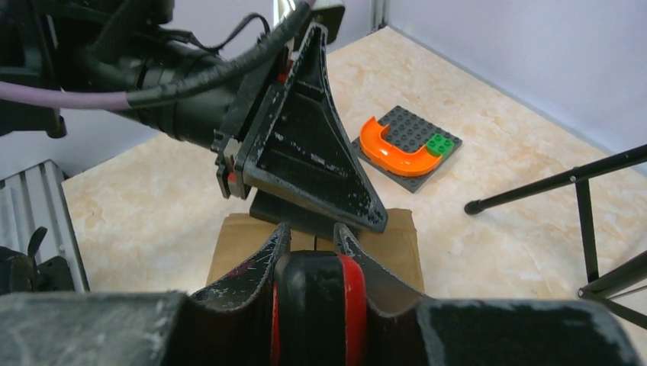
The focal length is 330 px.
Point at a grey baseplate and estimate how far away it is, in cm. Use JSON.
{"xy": [412, 131], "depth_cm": 52.7}
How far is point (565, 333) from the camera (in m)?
0.038
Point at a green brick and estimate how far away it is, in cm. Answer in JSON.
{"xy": [439, 145], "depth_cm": 48.5}
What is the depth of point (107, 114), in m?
0.569
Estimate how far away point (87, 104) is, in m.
0.151
